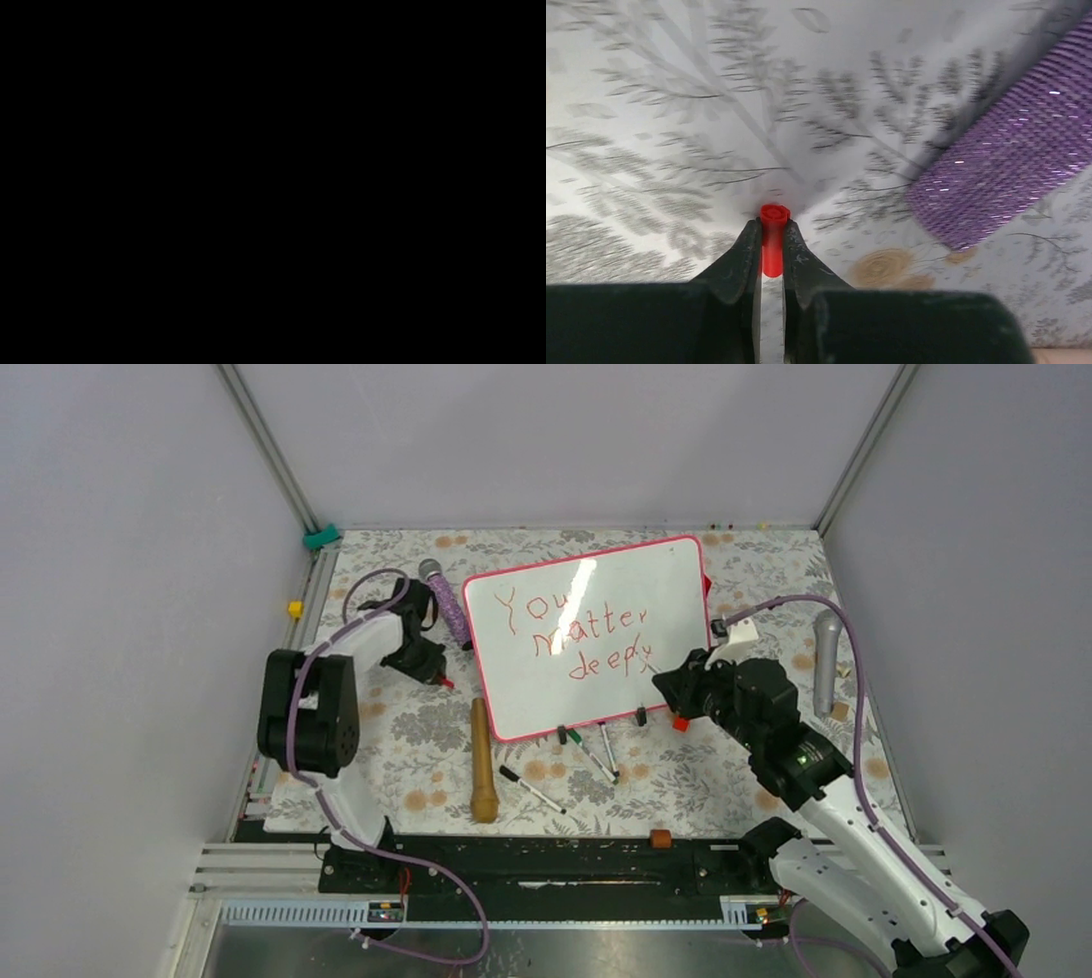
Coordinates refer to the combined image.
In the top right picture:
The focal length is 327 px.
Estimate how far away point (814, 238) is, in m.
0.169
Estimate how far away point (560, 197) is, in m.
0.126
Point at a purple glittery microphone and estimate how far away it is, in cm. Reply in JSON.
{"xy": [1015, 167], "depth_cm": 11.7}
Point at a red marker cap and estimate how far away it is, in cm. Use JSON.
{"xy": [773, 228], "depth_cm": 12.8}
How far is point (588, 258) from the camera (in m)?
0.148
